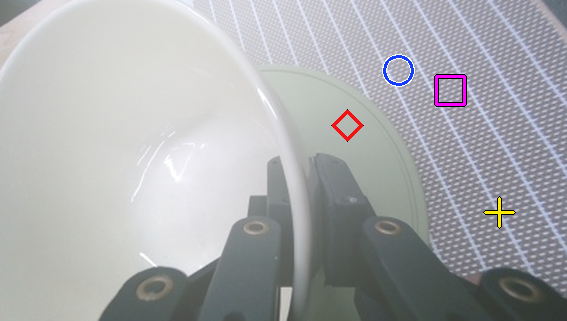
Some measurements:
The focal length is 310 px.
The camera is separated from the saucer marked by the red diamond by 138mm.
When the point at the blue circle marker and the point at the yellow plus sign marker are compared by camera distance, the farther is the point at the blue circle marker.
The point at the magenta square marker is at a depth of 132mm.
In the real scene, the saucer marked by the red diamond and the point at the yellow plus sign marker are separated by 67mm, point to point.
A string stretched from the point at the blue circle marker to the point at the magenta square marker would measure 24mm.
